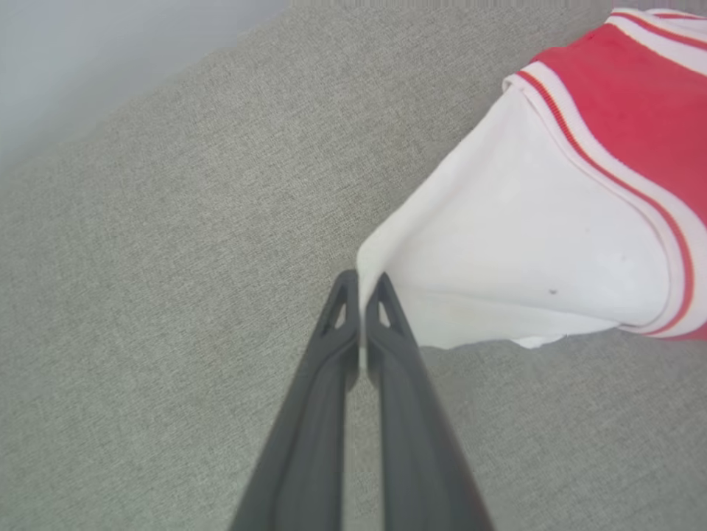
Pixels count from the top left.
**Let me know the depth of the spot at pixel column 507, row 29.
(A) 0.104 metres
(B) 0.214 metres
(C) 0.443 metres**
B

**What's the depth of the spot at pixel column 9, row 42 in this frame?
(A) 0.668 metres
(B) 1.376 metres
(C) 2.835 metres
(D) 0.324 metres**
D

**Can you estimate how far the spot at pixel column 9, row 42 is from the spot at pixel column 107, row 22?
(A) 0.175 metres
(B) 0.088 metres
(C) 0.349 metres**
B

